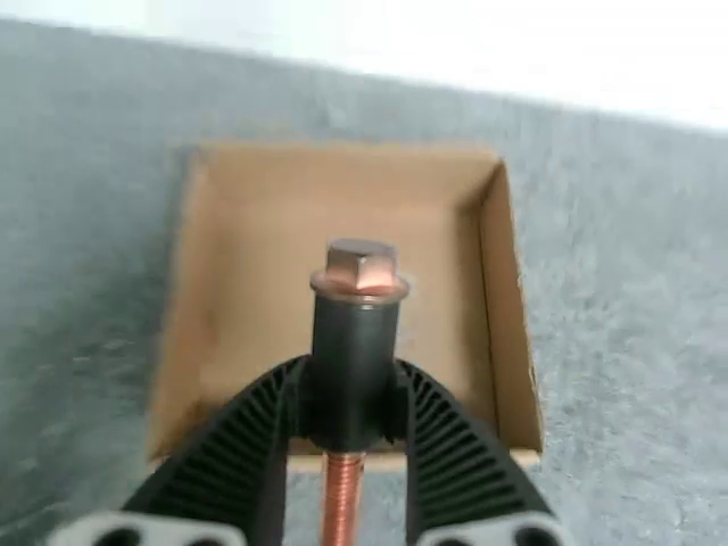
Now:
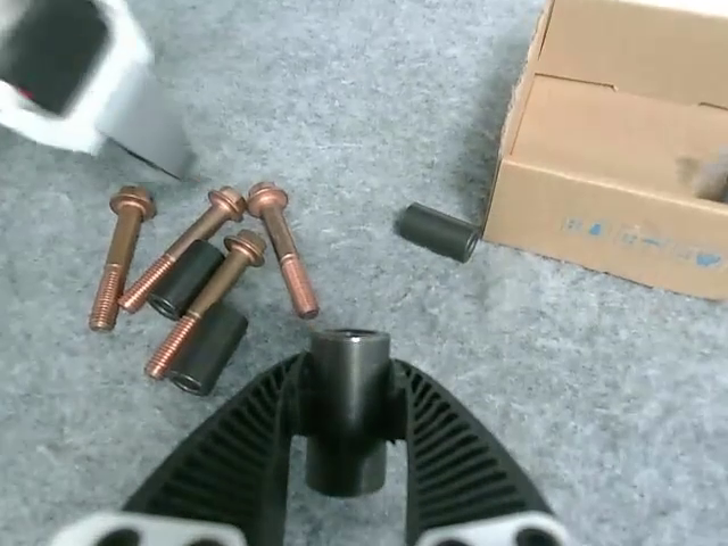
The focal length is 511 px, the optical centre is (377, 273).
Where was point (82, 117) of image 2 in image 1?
out of view
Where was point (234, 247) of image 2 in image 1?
out of view
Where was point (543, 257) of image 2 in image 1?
hidden
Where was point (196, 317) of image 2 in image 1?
out of view
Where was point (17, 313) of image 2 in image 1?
out of view
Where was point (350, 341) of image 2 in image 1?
moved
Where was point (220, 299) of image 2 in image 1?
out of view
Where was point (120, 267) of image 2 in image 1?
out of view
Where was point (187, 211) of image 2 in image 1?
out of view
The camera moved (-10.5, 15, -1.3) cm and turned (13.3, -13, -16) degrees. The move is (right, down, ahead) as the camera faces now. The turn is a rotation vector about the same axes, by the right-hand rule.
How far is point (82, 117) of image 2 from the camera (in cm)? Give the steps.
Match in image 1: out of view, so can't triangulate
Depth by eye ≈ 14.4 cm
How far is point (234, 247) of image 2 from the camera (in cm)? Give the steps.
Match in image 1: out of view, so can't triangulate
Depth by eye ≈ 23.2 cm
